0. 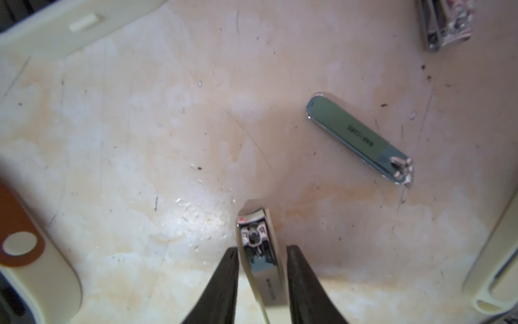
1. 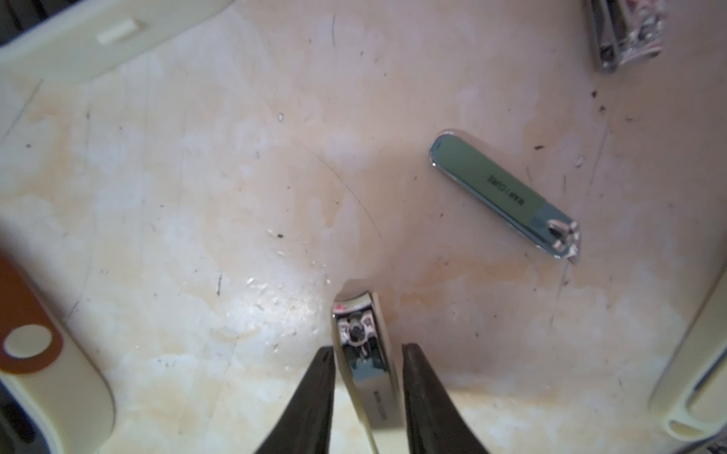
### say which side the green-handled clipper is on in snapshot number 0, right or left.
right

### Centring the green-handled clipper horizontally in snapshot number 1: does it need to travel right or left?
left

